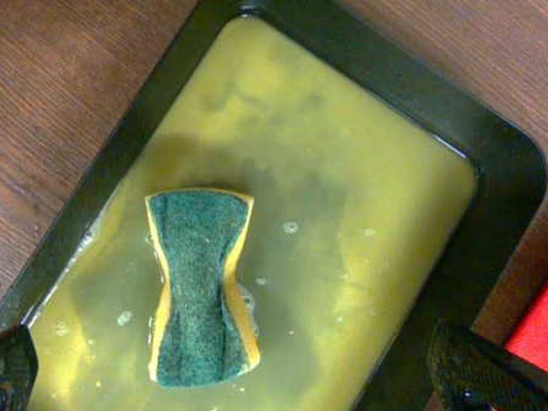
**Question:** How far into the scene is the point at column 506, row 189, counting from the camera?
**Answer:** 22.3 cm, roughly.

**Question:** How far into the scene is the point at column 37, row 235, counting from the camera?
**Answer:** 19.8 cm, roughly.

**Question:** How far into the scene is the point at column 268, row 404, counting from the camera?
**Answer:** 21.8 cm, roughly.

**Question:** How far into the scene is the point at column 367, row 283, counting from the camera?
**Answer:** 23.1 cm, roughly.

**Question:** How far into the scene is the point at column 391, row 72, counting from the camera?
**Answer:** 21.8 cm, roughly.

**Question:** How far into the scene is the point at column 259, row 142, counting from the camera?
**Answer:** 22.1 cm, roughly.

